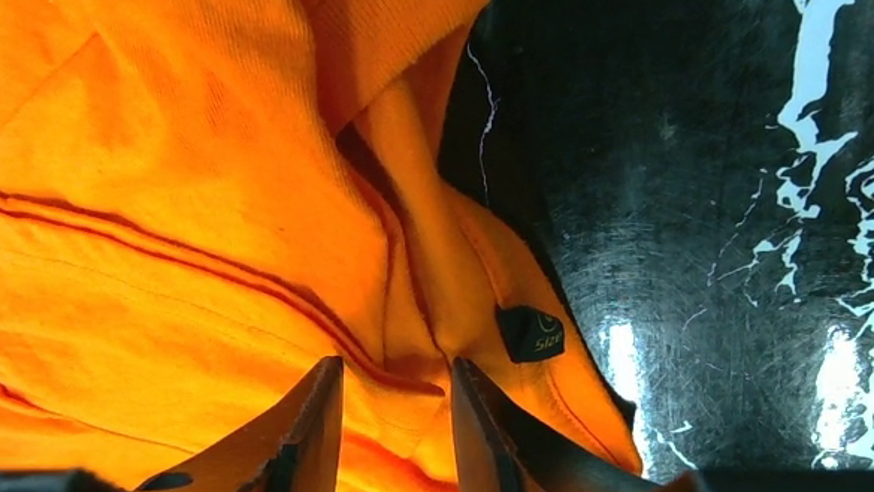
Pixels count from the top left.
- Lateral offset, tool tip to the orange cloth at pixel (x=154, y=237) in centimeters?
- left: 6.4 centimetres
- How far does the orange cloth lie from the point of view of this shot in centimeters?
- about 15.6 centimetres
